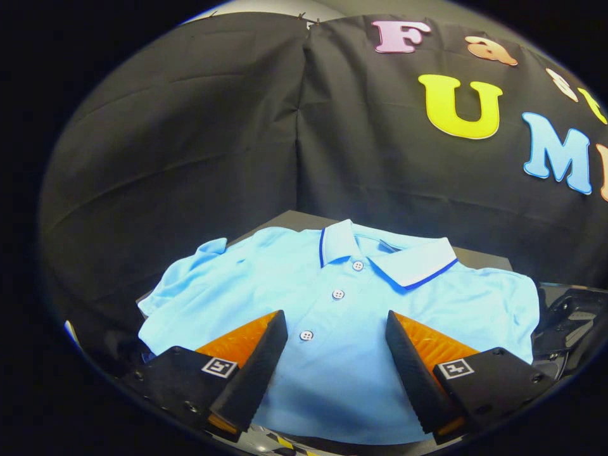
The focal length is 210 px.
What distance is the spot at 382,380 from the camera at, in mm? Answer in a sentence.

The spot at 382,380 is at a depth of 87mm.

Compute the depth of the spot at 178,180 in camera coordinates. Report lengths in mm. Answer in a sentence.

The camera is separated from the spot at 178,180 by 568mm.

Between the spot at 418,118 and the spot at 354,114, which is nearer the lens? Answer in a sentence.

Of the spot at 354,114 and the spot at 418,118, the lower depth value goes to the spot at 418,118.

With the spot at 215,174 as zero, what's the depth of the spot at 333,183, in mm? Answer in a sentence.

The distance from the camera to the spot at 333,183 minus the distance to the spot at 215,174 comes out to 144mm.

